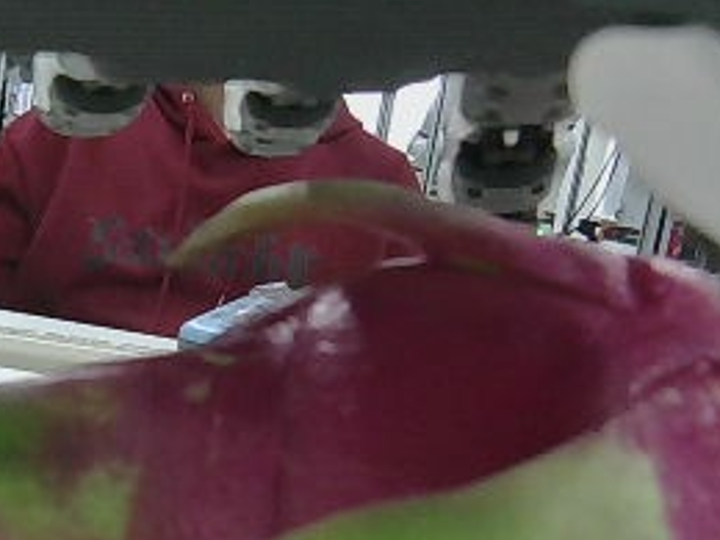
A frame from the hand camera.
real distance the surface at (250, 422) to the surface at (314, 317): 19 millimeters
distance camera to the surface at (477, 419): 141 millimeters
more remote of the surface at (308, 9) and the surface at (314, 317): the surface at (314, 317)
